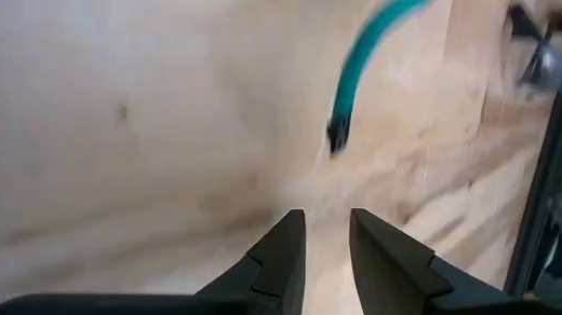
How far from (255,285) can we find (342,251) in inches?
4.08

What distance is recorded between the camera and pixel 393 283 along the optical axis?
2.60 inches

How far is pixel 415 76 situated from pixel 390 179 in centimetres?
4.9

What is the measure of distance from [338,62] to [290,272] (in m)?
0.083

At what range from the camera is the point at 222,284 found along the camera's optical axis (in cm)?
6.1

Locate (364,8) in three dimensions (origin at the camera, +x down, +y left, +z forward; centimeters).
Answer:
(-5.4, -3.0, 12.6)

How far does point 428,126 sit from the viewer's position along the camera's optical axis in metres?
0.180

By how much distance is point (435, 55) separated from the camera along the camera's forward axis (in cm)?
16.4

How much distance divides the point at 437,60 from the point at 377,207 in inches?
3.00

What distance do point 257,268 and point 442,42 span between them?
0.493 feet

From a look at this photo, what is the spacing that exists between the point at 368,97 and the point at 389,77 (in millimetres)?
17

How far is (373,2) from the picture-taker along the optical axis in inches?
5.03

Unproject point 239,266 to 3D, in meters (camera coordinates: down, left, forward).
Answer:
(0.021, 0.008, 0.067)

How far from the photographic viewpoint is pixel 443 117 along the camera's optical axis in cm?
18.9

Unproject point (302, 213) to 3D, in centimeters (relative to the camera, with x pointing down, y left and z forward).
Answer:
(1.6, -0.6, 9.7)

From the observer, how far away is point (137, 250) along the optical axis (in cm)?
8.7

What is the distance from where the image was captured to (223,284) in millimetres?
61

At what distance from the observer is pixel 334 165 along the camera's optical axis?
0.135m
